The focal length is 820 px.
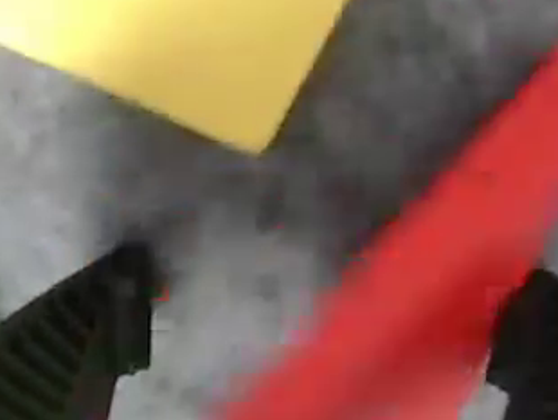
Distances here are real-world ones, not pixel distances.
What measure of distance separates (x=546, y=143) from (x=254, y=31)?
0.036 m

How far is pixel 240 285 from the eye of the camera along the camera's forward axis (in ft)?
0.394

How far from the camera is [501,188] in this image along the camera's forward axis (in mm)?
96

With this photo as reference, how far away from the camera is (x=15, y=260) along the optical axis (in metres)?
0.115

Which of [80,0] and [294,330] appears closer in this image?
[80,0]

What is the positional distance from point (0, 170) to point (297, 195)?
0.041 meters

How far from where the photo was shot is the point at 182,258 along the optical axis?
0.117m

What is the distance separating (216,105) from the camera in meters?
0.096

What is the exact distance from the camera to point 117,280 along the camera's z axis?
0.344ft

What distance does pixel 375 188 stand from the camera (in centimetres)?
11.4

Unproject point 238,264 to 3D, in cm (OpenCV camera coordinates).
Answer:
(-0.6, 0.8, 11.8)

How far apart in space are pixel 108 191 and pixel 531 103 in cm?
5.5

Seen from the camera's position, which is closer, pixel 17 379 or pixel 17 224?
pixel 17 379

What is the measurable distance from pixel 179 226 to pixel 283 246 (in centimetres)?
1.5

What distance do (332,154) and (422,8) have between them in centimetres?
2.2

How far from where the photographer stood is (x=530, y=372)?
0.103 meters

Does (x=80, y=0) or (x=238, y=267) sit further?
(x=238, y=267)

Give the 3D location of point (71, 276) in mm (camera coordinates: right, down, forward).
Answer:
(-27, 9, 107)

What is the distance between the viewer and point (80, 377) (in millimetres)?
97

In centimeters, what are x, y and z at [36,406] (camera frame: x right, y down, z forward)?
(-2.7, 2.2, 9.0)
